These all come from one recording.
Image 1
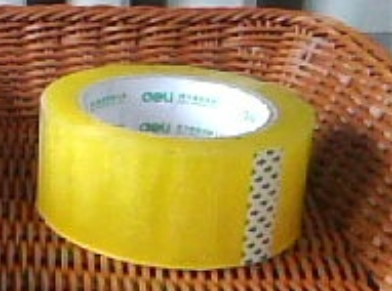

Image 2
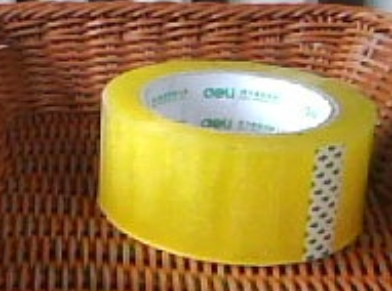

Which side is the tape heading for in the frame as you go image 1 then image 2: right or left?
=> Right
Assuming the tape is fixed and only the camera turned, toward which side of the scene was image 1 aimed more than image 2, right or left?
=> Right
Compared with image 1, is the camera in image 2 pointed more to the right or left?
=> Left
